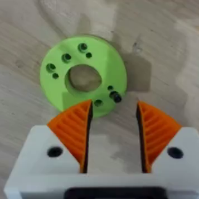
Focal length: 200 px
depth reading for pixel (x=74, y=49) = 20 centimetres
depth of the small dark screw at pixel (x=116, y=97) = 22 centimetres
pixel (x=8, y=175) range from camera = 30 centimetres
